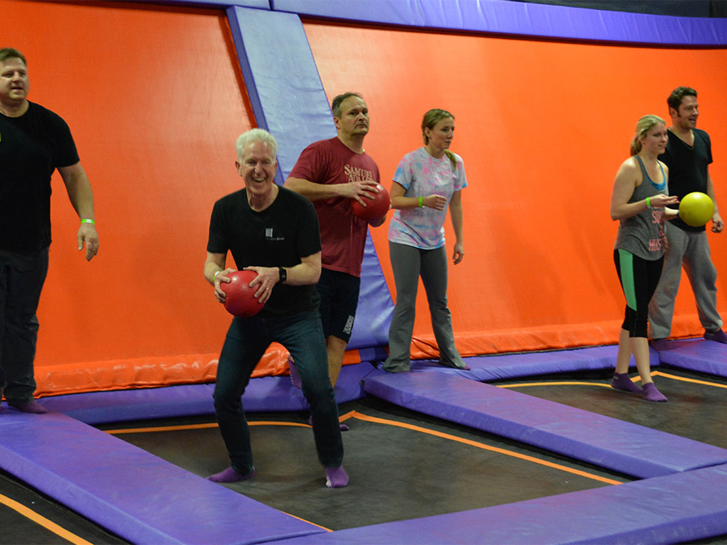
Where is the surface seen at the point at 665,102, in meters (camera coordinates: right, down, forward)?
(2.73, -1.53, 7.43)

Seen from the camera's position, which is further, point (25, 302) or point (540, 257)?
point (540, 257)

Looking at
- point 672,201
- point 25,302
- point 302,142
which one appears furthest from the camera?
point 302,142

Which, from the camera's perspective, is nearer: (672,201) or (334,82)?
(672,201)

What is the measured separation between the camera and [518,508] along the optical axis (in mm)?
3047

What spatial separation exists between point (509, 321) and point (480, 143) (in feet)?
4.83

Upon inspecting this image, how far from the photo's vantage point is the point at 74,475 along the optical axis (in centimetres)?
320

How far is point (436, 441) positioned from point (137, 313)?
6.16ft

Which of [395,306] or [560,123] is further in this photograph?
[560,123]

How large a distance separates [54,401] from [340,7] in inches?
148

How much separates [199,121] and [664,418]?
3.43 meters

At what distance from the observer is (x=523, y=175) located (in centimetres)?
656

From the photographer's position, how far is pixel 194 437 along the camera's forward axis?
418cm

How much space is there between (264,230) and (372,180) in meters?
1.07

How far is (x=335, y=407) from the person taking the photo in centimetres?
348

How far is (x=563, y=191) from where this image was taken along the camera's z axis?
21.8ft

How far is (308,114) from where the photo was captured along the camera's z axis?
573 centimetres

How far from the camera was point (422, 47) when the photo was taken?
671 cm

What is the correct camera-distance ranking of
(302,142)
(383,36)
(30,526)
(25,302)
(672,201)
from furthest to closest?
1. (383,36)
2. (302,142)
3. (672,201)
4. (25,302)
5. (30,526)

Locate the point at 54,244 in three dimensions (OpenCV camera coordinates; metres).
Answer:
(-1.77, -0.16, 4.70)

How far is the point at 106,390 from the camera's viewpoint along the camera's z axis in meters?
4.45

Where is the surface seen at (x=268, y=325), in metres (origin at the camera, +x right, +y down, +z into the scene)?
(-0.39, 0.22, 3.41)

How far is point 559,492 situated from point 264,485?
49.3 inches
